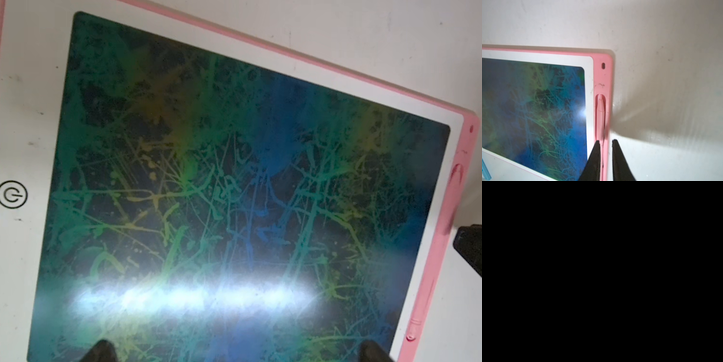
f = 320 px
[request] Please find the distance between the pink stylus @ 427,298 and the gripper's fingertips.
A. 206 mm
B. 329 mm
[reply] A
